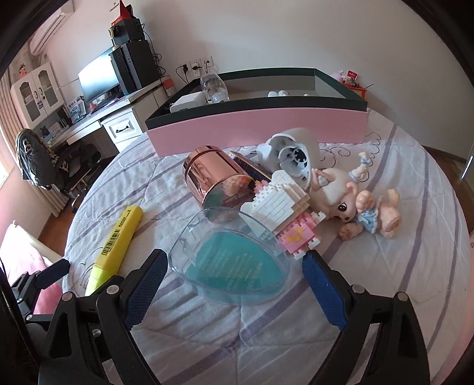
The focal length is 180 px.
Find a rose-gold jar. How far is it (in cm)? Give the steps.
Position in the image: (216, 181)
Edge pixels: (196, 199), (234, 161)
Size in the image = √((234 − 196)² + (199 − 161)²) = 54 px
Real size ≈ 4.1 cm
Depth = focal length × real size ÷ size in the image = 180 × 4.1 ÷ 54 = 13.7 cm
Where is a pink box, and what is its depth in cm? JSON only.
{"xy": [249, 127], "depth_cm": 19.6}
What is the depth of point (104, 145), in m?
1.704
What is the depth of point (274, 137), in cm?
13.9
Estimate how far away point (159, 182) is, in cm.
19.6
